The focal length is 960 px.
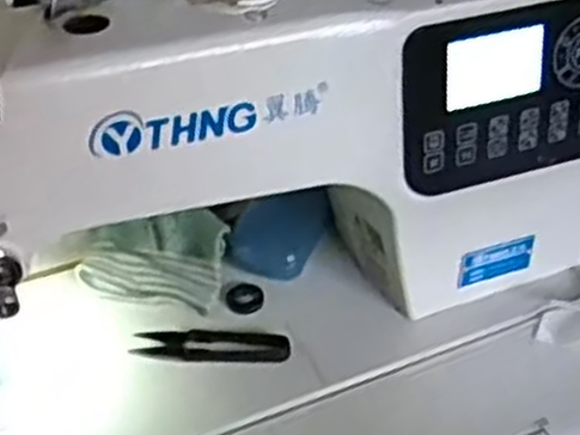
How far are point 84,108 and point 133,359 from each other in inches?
8.29

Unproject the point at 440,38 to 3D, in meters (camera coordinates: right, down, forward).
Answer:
(0.081, -0.096, 0.504)

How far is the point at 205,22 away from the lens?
1.589 ft

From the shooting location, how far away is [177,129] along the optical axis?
0.48m

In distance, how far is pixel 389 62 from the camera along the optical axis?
0.50 m

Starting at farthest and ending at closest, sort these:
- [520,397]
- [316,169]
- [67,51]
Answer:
[520,397]
[316,169]
[67,51]

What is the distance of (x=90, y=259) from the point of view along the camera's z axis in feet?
2.16

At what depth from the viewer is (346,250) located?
676mm

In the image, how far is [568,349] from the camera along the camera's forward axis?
0.61 meters

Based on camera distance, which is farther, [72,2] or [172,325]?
[172,325]

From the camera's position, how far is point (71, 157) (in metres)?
0.47

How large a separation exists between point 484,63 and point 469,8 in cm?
3.7

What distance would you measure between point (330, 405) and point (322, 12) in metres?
0.23

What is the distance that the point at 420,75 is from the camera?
514 millimetres

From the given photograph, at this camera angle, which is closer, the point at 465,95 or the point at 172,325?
the point at 465,95

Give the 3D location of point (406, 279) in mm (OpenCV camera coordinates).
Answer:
(74, 39, 609)

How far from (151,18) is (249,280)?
0.23 meters

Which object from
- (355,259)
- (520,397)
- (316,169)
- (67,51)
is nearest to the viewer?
(67,51)

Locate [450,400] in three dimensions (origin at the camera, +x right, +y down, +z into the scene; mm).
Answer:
(101, 115, 598)

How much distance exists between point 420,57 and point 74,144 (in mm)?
184

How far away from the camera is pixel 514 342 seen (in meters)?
0.62

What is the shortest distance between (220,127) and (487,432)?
0.829ft
